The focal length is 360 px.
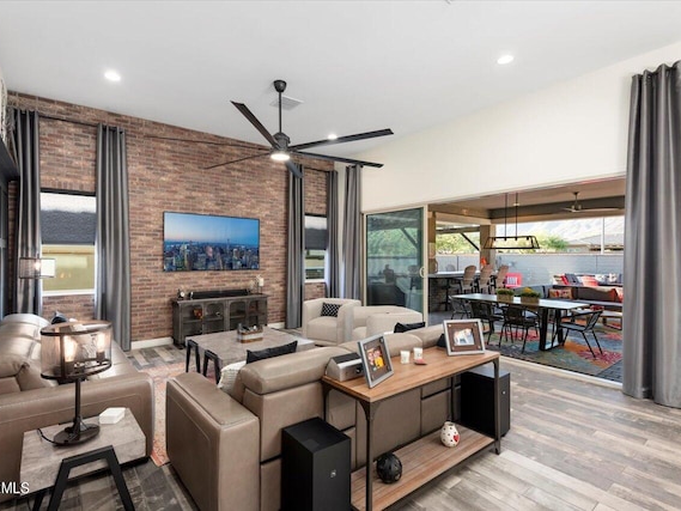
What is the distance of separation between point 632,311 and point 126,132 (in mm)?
6530

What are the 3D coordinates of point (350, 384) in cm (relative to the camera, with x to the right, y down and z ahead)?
(5, 69, 194)

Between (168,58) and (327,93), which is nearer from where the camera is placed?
(168,58)

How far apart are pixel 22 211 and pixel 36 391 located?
10.6 ft

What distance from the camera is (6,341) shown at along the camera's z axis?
2.37 metres

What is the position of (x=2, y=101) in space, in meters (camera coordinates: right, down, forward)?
(-3.61, -1.65, 3.73)

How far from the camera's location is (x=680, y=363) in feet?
11.2

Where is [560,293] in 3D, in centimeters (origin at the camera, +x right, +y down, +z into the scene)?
(438, 77, 739)

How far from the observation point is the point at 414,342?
2701 mm

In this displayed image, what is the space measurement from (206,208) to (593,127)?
5.27 meters

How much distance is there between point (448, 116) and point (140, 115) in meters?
4.37

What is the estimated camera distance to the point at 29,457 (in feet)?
5.38

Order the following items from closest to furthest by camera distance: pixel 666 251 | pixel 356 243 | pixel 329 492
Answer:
pixel 329 492 < pixel 666 251 < pixel 356 243

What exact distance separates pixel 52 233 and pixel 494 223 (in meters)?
10.6

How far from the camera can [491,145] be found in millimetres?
4903

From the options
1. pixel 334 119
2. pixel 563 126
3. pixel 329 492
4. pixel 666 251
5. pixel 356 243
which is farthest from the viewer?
pixel 356 243

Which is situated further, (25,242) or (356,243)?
(356,243)

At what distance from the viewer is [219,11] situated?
290 cm

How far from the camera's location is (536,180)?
4.46 metres

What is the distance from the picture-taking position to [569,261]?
9912 millimetres

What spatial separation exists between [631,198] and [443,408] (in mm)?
2874

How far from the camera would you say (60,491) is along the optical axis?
1600 mm

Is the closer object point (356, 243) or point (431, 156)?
point (431, 156)
